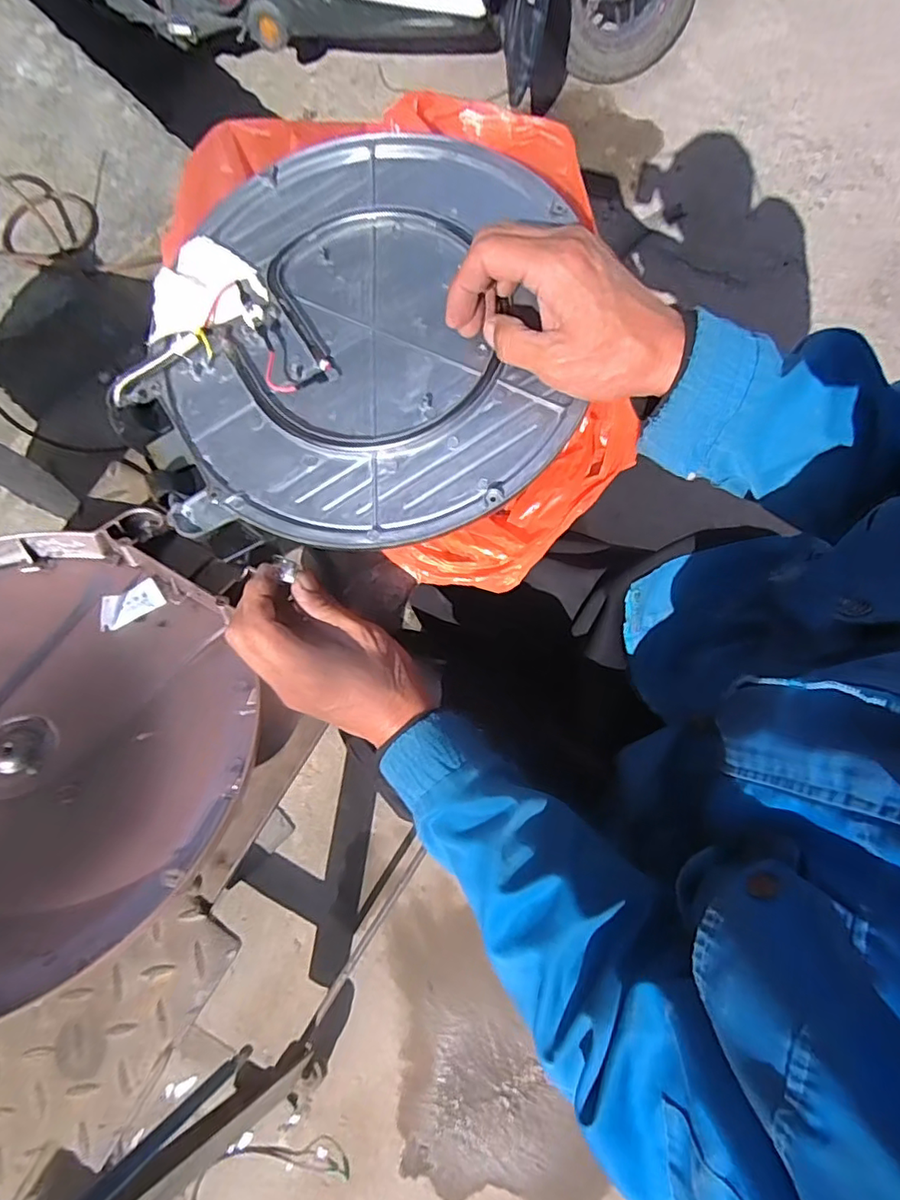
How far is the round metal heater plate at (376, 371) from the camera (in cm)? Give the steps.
Edges: (111, 401), (586, 404)
Real size ≈ 33.0 cm
Apparent size = √((586 − 111)² + (404 − 401)²) = 475 px
Focal length ≈ 570 px
Depth = focal length × real size ÷ apparent size = 570 × 33.0 ÷ 475 = 39.6 cm
